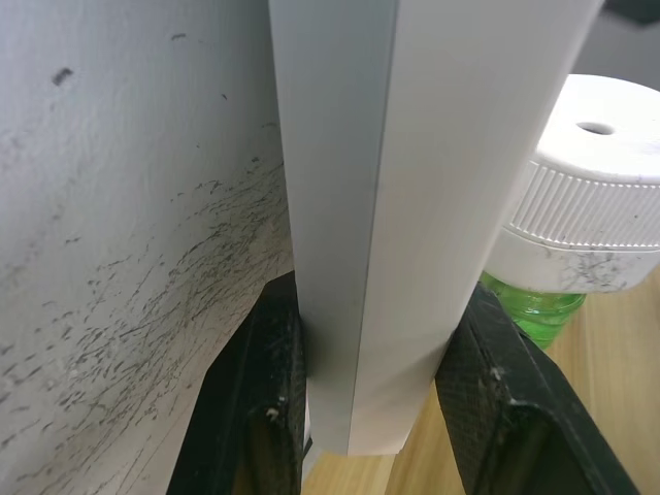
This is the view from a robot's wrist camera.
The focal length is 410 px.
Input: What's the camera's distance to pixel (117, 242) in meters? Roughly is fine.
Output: 0.07 meters
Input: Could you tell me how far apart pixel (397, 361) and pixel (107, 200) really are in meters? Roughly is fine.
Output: 0.06 meters
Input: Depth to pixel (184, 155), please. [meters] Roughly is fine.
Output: 0.08 meters
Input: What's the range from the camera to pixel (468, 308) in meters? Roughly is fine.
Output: 0.07 meters
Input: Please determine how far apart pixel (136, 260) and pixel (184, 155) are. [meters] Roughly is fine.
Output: 0.02 meters
